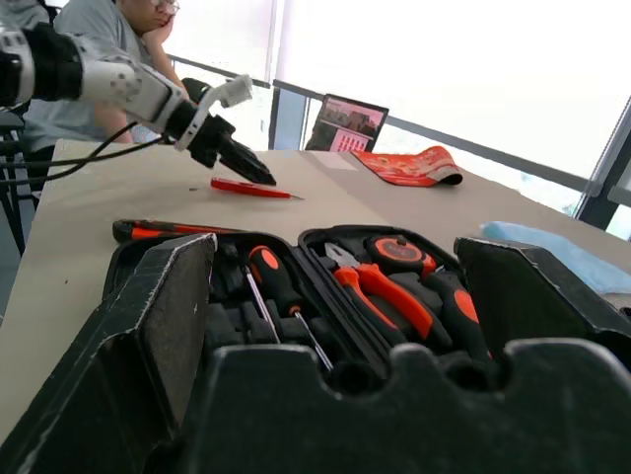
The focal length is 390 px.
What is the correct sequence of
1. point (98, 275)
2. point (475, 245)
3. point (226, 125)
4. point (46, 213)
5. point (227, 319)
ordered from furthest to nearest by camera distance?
point (226, 125) > point (46, 213) > point (98, 275) > point (227, 319) > point (475, 245)

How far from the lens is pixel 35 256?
0.32 m

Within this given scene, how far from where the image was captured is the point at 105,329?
2.27 inches

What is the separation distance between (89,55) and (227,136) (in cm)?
15.5

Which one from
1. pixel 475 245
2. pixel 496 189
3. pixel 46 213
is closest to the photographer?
pixel 475 245

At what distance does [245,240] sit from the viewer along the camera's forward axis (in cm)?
34.6

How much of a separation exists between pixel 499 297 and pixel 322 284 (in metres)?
0.22

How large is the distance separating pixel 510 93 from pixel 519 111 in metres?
0.05

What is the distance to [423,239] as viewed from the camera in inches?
15.80

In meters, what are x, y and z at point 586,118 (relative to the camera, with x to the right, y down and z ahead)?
(0.569, -0.239, 0.821)

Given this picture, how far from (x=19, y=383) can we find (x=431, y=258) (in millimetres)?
318

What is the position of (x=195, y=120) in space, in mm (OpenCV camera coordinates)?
(-129, -121, 423)

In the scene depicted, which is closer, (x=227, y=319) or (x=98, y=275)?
(x=227, y=319)

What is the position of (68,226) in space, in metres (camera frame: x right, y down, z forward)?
(-0.231, -0.005, 0.363)

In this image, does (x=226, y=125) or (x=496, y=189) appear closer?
(x=226, y=125)

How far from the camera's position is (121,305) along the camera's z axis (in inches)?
2.41

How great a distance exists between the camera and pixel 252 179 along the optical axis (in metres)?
0.51

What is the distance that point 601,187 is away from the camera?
801 millimetres

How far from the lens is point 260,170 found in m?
0.50

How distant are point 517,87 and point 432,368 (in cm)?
106.0

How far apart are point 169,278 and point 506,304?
6.6cm

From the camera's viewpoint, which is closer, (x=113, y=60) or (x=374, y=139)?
(x=113, y=60)

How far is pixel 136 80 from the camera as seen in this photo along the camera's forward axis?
15.08 inches
